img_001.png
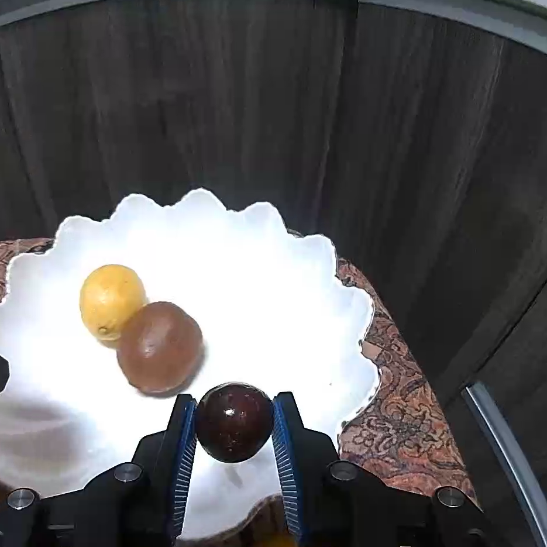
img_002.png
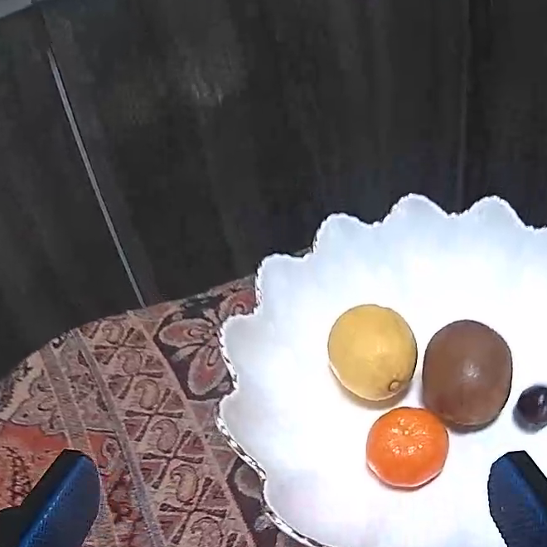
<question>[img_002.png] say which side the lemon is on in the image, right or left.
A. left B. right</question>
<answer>B</answer>
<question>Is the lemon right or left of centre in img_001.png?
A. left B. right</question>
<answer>A</answer>
